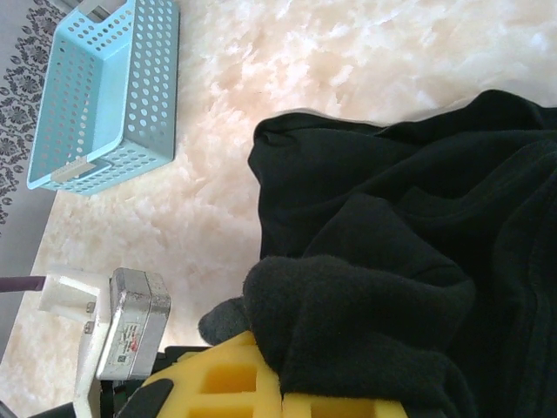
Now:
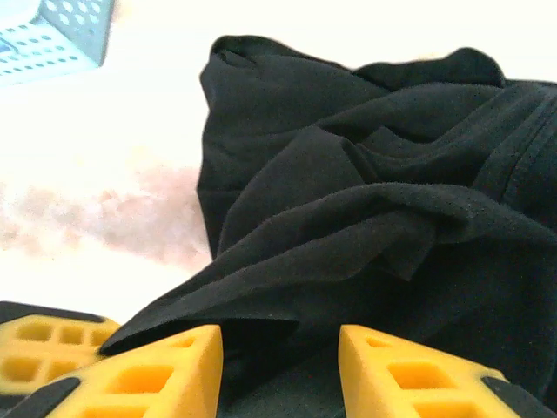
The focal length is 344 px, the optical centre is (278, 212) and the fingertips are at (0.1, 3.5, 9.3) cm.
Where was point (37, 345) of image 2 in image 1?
out of view
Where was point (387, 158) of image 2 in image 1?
[420, 219]
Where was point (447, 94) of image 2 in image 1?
[472, 147]
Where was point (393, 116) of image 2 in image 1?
[424, 174]
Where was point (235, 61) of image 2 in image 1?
[276, 140]
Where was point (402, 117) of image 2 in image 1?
[432, 175]
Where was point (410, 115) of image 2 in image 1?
[439, 171]
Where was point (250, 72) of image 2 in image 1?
[290, 148]
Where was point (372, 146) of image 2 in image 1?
[407, 208]
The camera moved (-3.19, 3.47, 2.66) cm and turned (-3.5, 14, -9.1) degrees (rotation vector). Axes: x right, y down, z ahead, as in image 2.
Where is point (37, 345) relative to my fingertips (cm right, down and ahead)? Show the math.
Same point in image 1: out of view, so can't triangulate
Depth ≈ 11.6 cm
Right of the camera ≈ -8.3 cm
Down from the camera ≈ 4.5 cm
From the fingertips = (right, down, depth) - fingertips = (-8.3, 4.5, 11.6) - (0.1, 3.5, 9.3) = (-8.4, 1.0, 2.3) cm
If I closed now, would that point be between the fingertips? no
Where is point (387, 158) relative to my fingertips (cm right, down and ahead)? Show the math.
Same point in image 1: (420, 219)
Lens distortion: small
Corrected for the turn = (420, 219) rotated by (3.5, -14, 9.1) degrees = (328, 213)
Shift in x = 328 - 387 = -59 px
Pixels from centre = 328 - 278 = 50 px
Depth = (focal length * move right - pixels from centre * move ahead) / shift = (344 * (-3.19) - 50 * 2.66) / (-59) = (-1097.36 - 133) / (-59) = -1230.36 / (-59) = 20.9 cm
Right of the camera = (x - centre x) * depth / focal length = (387 - 278) * 20.9 / 344 = 6.6 cm
Down from the camera = (y - centre y) * depth / focal length = (158 - 212) * 20.9 / 344 = -3.3 cm
From the fingertips = (right, down, depth) - fingertips = (6.6, -3.3, 20.9) - (0.1, 3.5, 9.3) = (6.5, -6.8, 11.6) cm
If I closed now, would that point be between the fingertips? no
